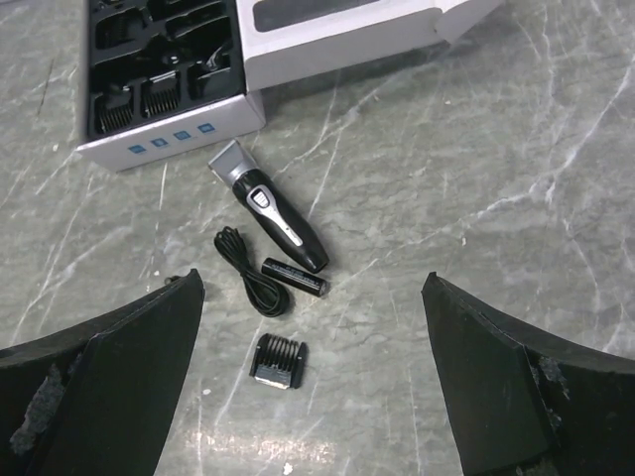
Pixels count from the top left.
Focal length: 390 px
The width of the black comb attachment @ (x=279, y=362) is 0.049 metres.
The width of the black-and-silver clipper is 0.034 metres.
